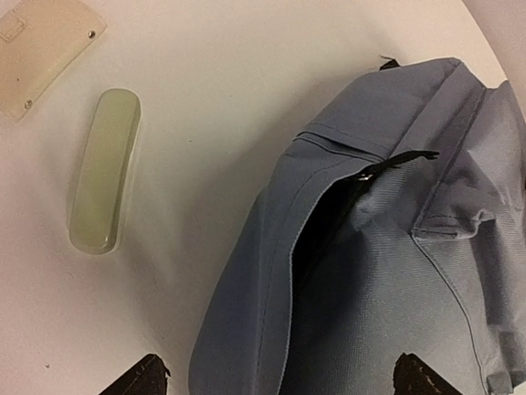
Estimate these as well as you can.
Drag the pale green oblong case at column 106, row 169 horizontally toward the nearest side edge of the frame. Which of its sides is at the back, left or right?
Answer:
right
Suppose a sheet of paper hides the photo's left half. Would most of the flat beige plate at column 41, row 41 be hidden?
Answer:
yes
